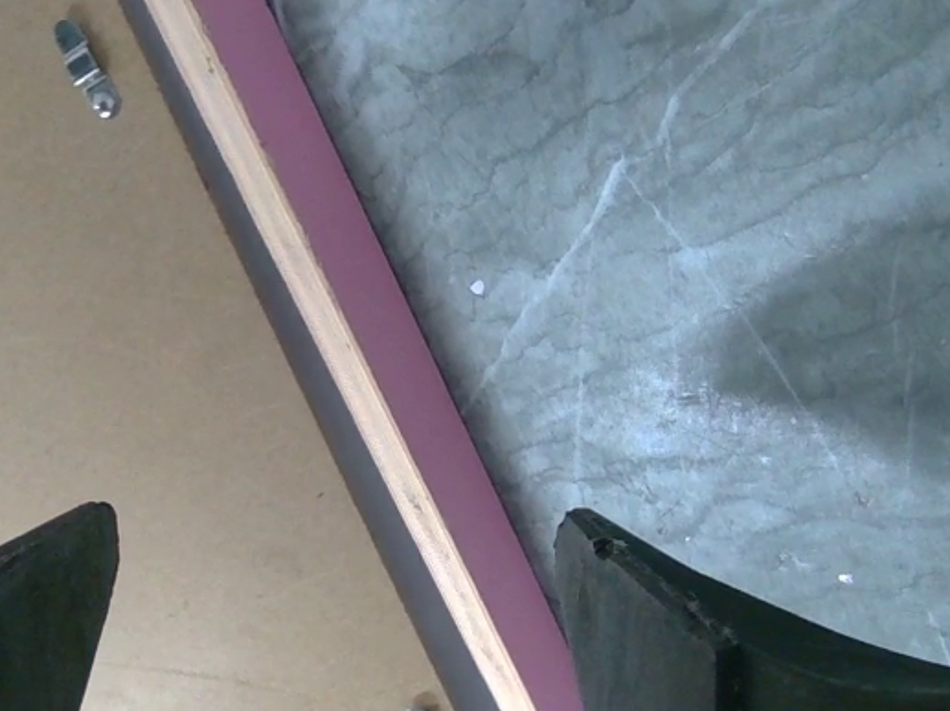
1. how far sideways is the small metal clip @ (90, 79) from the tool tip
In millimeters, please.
For the small metal clip @ (90, 79): 62 mm to the left.
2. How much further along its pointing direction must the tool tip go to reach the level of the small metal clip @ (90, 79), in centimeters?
Approximately 10.5 cm.
